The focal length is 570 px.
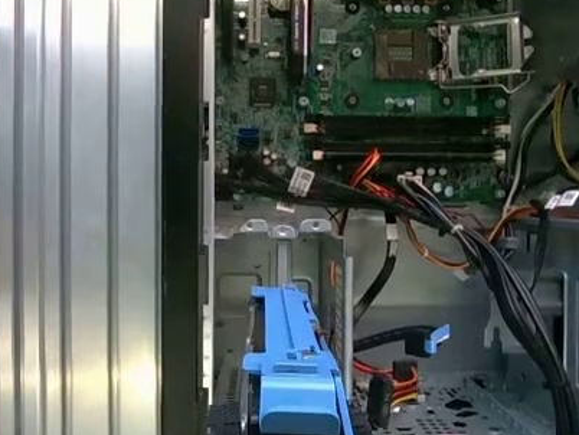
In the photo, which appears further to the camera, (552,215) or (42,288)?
(42,288)

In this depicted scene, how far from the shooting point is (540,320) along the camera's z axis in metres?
0.37

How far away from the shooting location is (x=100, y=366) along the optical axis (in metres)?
0.47

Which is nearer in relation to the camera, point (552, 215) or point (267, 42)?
point (552, 215)

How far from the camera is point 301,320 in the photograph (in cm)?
19.2

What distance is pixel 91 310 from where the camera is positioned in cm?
46.4

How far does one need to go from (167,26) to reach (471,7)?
0.903ft

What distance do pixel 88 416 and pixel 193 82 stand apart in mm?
316

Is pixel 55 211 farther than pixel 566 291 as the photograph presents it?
Yes

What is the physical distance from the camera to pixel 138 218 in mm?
463

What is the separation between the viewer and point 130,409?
468 millimetres

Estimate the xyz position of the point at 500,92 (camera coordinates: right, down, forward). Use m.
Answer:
(0.168, -0.099, 0.463)

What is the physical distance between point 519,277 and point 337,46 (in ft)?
0.72

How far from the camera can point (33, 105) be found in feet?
1.50

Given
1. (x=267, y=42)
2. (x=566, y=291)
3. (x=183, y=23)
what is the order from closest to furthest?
(x=183, y=23), (x=566, y=291), (x=267, y=42)

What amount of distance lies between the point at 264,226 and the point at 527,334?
0.18 m

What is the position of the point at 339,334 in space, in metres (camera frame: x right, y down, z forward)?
(0.029, 0.068, 0.338)

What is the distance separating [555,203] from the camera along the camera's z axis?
390mm

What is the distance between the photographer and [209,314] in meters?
0.30

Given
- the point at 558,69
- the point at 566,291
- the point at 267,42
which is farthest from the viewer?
the point at 267,42

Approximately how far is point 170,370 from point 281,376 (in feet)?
0.56

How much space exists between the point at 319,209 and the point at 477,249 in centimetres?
11.2

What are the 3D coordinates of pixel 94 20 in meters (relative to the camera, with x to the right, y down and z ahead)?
(-0.161, -0.162, 0.458)
